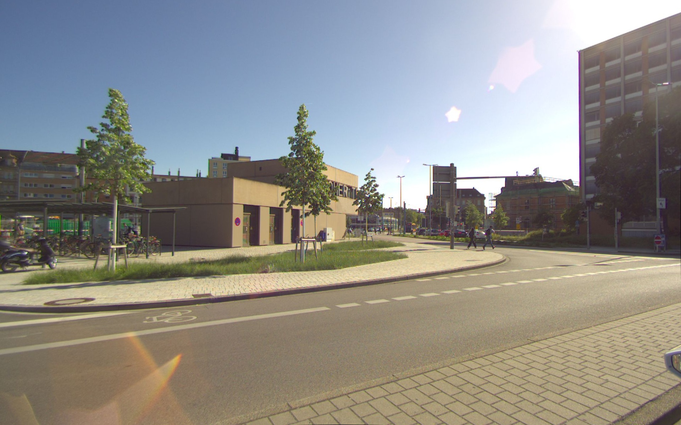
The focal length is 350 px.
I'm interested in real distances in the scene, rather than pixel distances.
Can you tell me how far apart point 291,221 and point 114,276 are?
20244mm

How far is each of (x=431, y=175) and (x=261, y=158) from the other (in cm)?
1631

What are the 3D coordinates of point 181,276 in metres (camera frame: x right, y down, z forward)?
(-4.61, 1.69, 9.97)

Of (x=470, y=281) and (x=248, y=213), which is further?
(x=248, y=213)

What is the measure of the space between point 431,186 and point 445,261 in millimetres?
13743

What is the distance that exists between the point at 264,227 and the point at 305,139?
14.2 metres

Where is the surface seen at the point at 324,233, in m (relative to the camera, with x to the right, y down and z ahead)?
(-1.80, 1.71, 34.49)

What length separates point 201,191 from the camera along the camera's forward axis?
24.3m

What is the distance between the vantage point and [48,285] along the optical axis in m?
8.59

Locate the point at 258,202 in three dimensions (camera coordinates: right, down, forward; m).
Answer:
(-6.24, -0.92, 25.80)

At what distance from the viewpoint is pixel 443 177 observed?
2653 cm

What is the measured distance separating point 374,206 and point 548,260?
13.8 meters

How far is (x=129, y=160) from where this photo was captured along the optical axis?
11.3 m

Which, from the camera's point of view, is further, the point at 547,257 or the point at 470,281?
the point at 547,257

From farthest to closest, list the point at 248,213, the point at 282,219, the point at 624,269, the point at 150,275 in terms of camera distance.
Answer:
the point at 282,219 → the point at 248,213 → the point at 624,269 → the point at 150,275

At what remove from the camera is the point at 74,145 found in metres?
10.8

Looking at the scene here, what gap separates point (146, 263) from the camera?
11830 millimetres

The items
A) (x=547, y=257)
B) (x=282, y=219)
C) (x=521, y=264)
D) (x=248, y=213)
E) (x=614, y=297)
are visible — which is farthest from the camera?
(x=282, y=219)

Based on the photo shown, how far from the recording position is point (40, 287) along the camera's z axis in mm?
8252

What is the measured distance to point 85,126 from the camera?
10.9m

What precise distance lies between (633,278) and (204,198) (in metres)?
23.1

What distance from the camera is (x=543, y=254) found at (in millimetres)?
18327
